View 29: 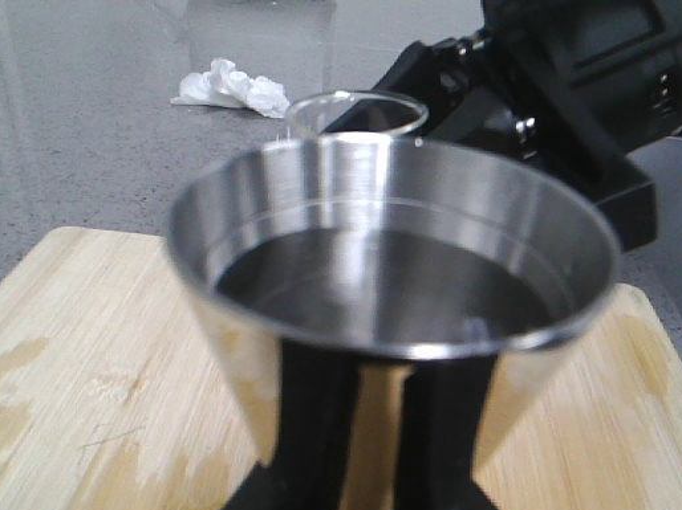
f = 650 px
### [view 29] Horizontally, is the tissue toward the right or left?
Left.

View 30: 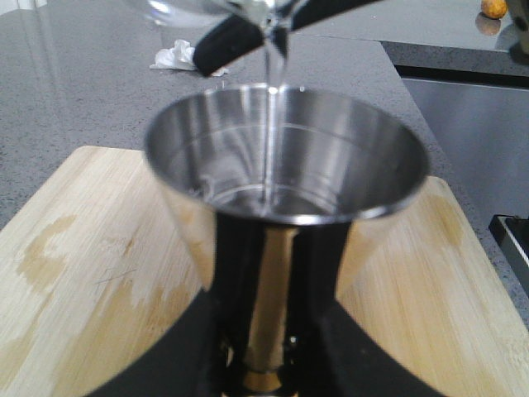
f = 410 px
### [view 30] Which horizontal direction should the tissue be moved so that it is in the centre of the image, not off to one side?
Right.

